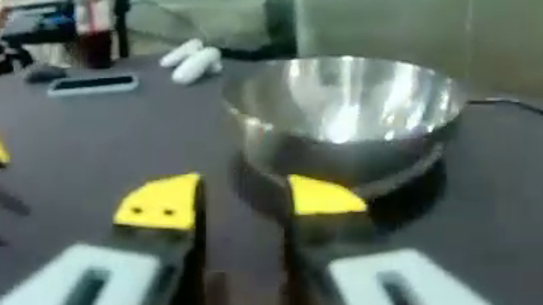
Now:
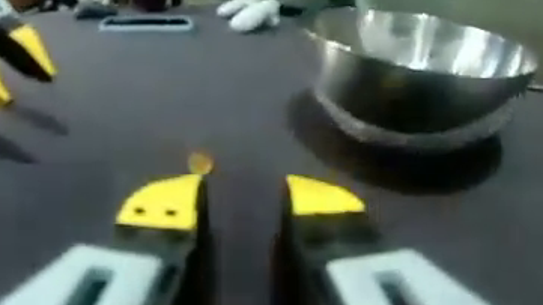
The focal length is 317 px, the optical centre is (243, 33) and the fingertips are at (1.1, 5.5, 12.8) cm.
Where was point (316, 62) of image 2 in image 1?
[240, 131]
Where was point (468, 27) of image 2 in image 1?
[398, 63]
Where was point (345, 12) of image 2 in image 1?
[270, 68]
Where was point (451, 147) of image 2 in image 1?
[388, 191]
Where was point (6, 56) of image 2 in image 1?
out of view
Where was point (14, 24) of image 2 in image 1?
out of view
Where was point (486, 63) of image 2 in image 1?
[416, 103]
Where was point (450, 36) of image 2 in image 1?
[379, 77]
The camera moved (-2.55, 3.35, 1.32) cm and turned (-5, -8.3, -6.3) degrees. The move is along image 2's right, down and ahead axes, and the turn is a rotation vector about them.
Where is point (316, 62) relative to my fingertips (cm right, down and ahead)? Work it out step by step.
Match in image 1: (240, 131)
Lens distortion: too large to triangulate
Depth by eye ~ 19.6 cm
Right of the camera = (x - centre x) * depth / focal length = (316 - 243) * 19.6 / 317 = 4.5 cm
Down from the camera = (y - centre y) * depth / focal length = (62 - 33) * 19.6 / 317 = 1.8 cm
Offset = (right, down, depth) - fingertips = (4.5, 1.8, 19.6) - (1.1, 5.5, 12.8) = (3.4, -3.7, 6.8) cm
Between the fingers? no
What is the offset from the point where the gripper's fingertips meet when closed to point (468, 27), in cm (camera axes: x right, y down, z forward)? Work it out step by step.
Match in image 1: (398, 63)
Lens distortion: too large to triangulate
Depth by eye ~ 25.7 cm
Right of the camera ~ 22.3 cm
Down from the camera ~ -0.5 cm
Offset = (right, down, depth) - fingertips = (22.3, -0.5, 25.7) - (1.1, 5.5, 12.8) = (21.2, -6.0, 12.9) cm
Between the fingers? no
